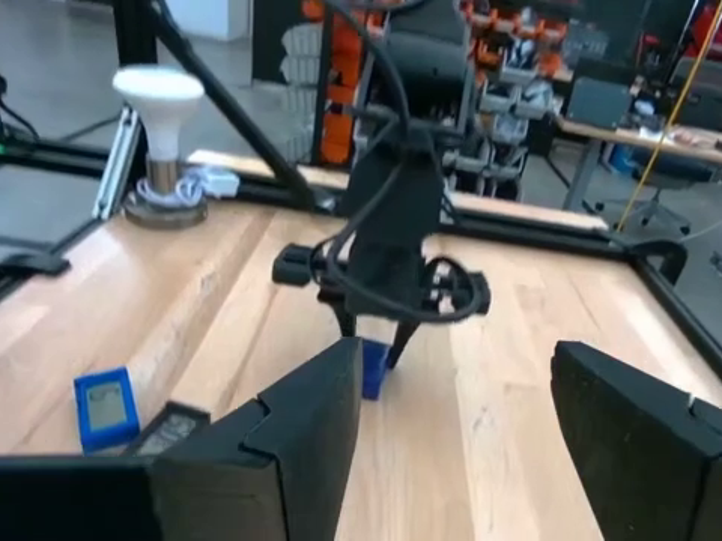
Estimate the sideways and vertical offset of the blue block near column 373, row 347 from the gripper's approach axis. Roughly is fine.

42 millimetres left, 155 millimetres down

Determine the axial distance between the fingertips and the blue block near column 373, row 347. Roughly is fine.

282 millimetres

